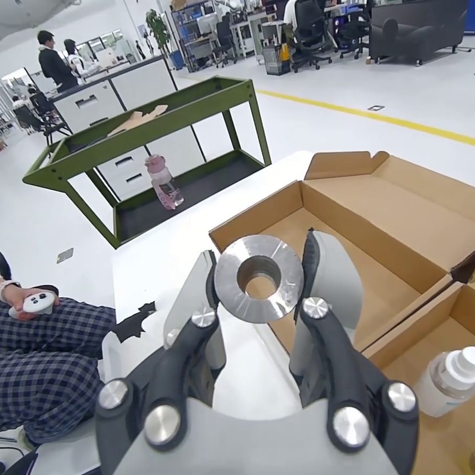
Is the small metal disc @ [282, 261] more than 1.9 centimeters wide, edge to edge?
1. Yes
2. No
1
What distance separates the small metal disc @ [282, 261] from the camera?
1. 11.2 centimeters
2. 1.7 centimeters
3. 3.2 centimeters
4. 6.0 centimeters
1
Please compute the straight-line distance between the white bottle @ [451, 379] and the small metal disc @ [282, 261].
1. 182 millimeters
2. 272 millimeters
1
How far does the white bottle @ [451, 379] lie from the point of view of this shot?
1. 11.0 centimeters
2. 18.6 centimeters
2
